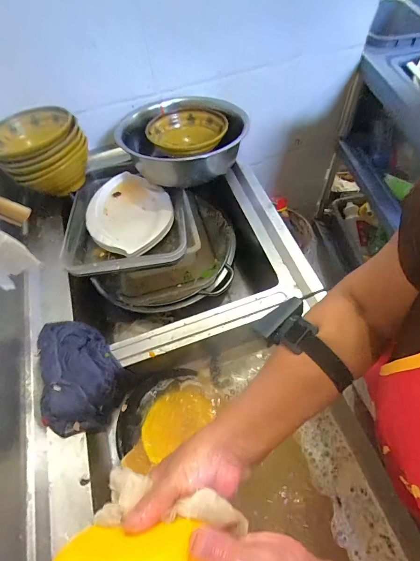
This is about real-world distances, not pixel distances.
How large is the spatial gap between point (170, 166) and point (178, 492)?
2.076ft

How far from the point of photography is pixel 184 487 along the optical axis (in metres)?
0.29

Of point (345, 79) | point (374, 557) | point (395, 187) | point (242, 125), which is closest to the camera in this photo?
point (374, 557)

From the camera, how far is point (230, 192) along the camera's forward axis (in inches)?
30.72

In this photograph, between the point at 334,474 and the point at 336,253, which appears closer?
the point at 334,474

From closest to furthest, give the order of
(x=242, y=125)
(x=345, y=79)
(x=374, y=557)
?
(x=374, y=557) < (x=242, y=125) < (x=345, y=79)

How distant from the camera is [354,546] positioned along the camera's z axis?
0.49 metres

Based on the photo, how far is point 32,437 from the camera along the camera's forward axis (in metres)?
0.49

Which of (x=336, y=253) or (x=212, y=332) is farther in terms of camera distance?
(x=336, y=253)

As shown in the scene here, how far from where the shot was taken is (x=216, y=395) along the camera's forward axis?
0.63 meters

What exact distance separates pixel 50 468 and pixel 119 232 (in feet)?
1.50

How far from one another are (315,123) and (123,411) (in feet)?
4.36

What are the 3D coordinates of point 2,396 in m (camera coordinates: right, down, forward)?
(-0.328, 0.184, 0.490)

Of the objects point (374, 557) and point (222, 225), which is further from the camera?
point (222, 225)

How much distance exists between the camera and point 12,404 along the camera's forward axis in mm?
498

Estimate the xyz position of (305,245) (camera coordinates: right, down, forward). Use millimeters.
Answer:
(391, -143, 1273)

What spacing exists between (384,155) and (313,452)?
2.859 ft

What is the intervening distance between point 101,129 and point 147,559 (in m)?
1.03

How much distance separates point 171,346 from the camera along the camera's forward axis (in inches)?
22.30

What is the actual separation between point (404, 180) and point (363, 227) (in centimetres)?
31.3

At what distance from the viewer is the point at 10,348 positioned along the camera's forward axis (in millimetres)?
541

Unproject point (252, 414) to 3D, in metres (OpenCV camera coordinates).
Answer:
(0.043, 0.135, 0.313)

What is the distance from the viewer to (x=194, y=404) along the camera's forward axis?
615 millimetres
